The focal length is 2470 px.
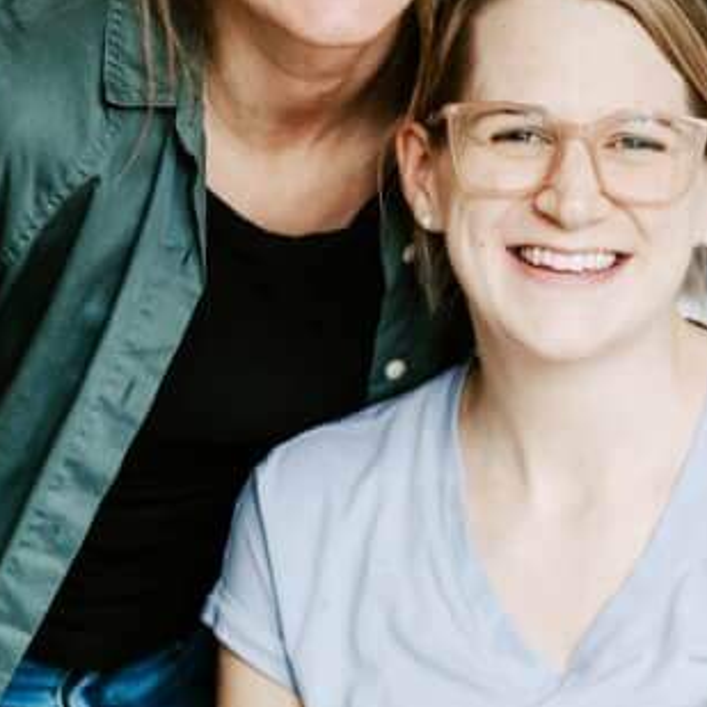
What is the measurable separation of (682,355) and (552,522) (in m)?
0.15

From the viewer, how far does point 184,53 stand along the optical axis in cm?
176

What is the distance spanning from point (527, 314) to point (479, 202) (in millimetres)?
84

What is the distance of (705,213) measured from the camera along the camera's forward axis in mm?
1701

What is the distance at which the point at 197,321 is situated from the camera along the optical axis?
1808 millimetres

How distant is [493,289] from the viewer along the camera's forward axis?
5.45ft

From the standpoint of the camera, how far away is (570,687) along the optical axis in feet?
5.37

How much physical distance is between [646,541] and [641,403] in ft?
0.32

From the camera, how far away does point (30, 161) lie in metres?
1.68

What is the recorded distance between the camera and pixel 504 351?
1.72 metres

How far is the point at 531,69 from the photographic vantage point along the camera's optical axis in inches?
65.5

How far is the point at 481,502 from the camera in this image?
1746 mm

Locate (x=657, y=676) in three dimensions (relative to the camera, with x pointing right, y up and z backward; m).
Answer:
(0.20, -0.21, -1.62)

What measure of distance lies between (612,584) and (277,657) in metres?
0.24

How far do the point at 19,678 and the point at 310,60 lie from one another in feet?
1.75

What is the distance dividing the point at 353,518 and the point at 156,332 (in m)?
0.19

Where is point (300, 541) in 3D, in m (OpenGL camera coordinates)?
(-0.04, -0.13, -1.76)

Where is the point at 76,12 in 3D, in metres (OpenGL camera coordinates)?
(-0.19, 0.24, -1.73)
